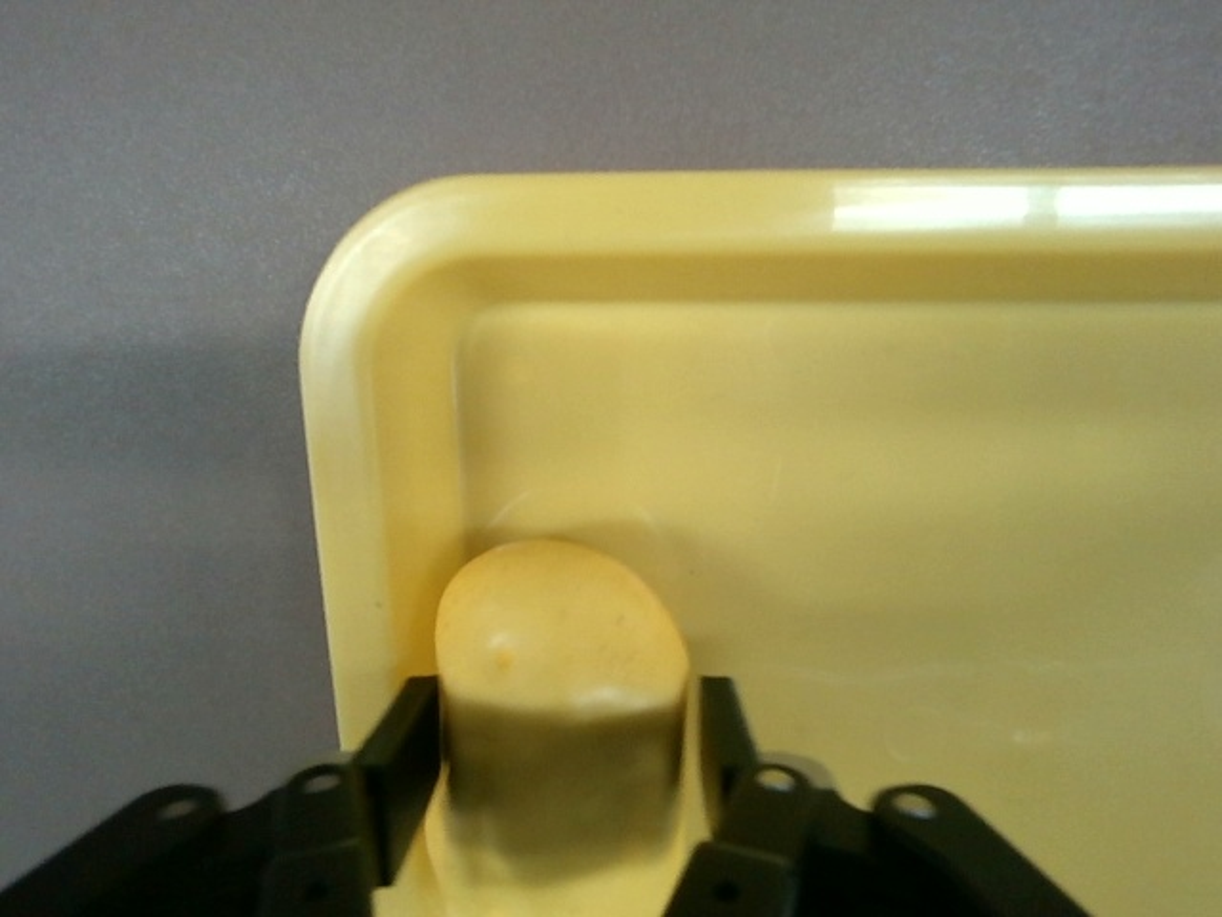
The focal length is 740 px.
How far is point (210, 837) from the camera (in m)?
0.10
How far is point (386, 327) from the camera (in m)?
0.17
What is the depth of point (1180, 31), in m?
0.16
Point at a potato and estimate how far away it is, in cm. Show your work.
Location: (566, 640)
Opposite edges: (552, 542), (581, 871)
Apparent size = sqrt((581 - 552)**2 + (871 - 542)**2) = 330 px
Physical size ~ 6.9 cm
Depth = focal length * physical size / apparent size = 740 * 6.9 / 330 = 15.5 cm
